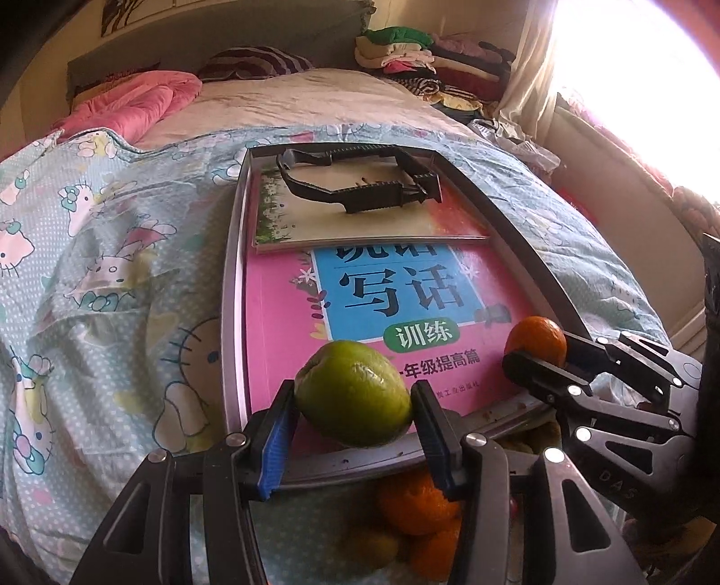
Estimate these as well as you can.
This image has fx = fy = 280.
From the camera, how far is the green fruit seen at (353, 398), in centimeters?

9.3 cm.

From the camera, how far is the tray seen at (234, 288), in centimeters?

15.0 cm.

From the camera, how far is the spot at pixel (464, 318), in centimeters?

17.9 cm.

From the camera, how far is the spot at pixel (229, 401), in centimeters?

10.3 cm.

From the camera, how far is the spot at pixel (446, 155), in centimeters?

37.6 cm.

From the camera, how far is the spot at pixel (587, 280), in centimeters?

22.7 cm.

